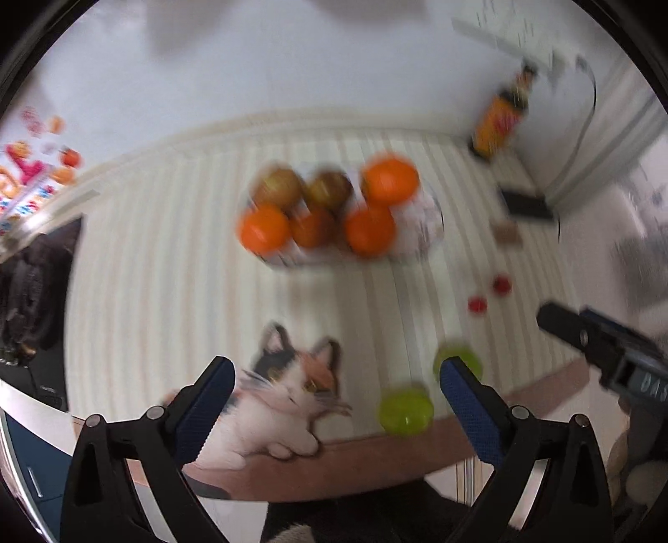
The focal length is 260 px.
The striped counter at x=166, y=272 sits 309 millimetres from the camera.
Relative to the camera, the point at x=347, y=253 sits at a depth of 320 millimetres.
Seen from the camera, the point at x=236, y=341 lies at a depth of 290 millimetres.
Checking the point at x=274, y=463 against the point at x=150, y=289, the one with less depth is the point at x=274, y=463.
